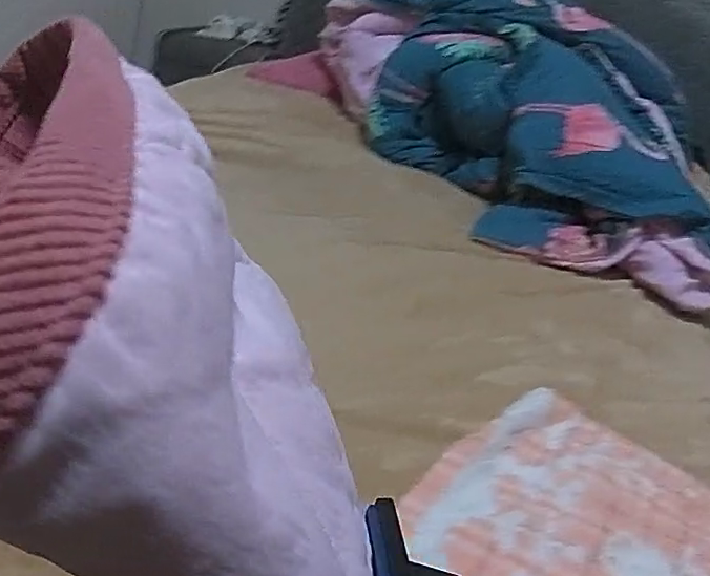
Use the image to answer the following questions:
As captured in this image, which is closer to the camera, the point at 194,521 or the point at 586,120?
the point at 194,521

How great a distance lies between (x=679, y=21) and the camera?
1603 millimetres

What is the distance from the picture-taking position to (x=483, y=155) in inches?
46.53

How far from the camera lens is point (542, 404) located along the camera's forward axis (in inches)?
23.55

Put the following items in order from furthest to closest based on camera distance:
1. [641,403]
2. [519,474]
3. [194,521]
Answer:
1. [641,403]
2. [519,474]
3. [194,521]

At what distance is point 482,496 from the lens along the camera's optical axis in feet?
1.62

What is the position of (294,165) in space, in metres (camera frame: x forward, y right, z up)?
(1.097, -0.102, 0.213)

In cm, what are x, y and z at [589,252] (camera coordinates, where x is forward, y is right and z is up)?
(98.8, 37.5, 6.3)

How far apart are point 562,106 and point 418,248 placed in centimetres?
37.9

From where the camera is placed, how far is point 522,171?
1.01 m

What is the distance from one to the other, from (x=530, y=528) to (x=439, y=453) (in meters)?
0.10

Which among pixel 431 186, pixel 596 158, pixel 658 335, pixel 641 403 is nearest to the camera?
pixel 641 403

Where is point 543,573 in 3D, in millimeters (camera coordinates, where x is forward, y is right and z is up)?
(432, 144, -208)

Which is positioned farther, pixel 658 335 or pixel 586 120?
pixel 586 120

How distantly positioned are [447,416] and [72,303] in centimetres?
55.8

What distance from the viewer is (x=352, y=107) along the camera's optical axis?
4.633 feet

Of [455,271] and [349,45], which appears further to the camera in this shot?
[349,45]

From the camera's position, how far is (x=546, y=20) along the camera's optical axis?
4.025ft

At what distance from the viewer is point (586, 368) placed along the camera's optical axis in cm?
72.7

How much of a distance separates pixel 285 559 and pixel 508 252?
949 mm

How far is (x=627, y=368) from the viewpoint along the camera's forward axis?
0.76m

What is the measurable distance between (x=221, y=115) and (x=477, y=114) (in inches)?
19.71
